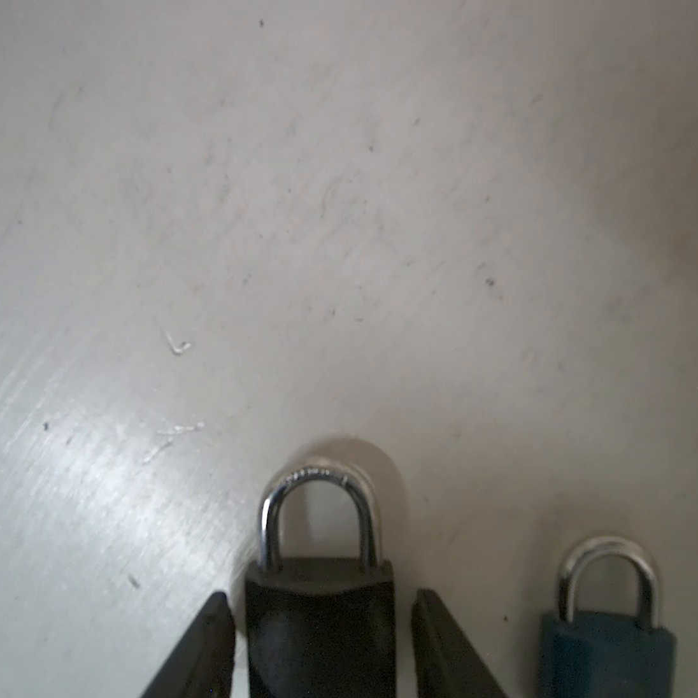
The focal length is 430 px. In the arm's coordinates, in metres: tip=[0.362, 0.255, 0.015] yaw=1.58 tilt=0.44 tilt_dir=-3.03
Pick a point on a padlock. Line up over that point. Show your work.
Padlock: at (319, 603)
Going straight down, the gripper lands at: (319, 615)
Gap right in the picture ≈ 0.001 m
Gap up in the picture ≈ 0.006 m
Picture right, in the arm's axes = (cos(yaw), sin(yaw)) = (cos(1.58), sin(1.58)) = (-0.009, 1.000)
Picture up, in the arm's axes = (-sin(yaw), cos(yaw)) = (-1.000, -0.009)
Move = gap right × picture right + gap up × picture up = 0.001 × (-0.009, 1.000) + 0.006 × (-1.000, -0.009) = (-0.006, 0.001) m
Target = tip + move = (0.362, 0.255) + (-0.006, 0.001) = (0.356, 0.256) m
Length of the move = √((-0.006)² + 0.001²) = 0.006 m
Lined up to begin with (within 0.02 m)? 0.006 < 0.02, so yes
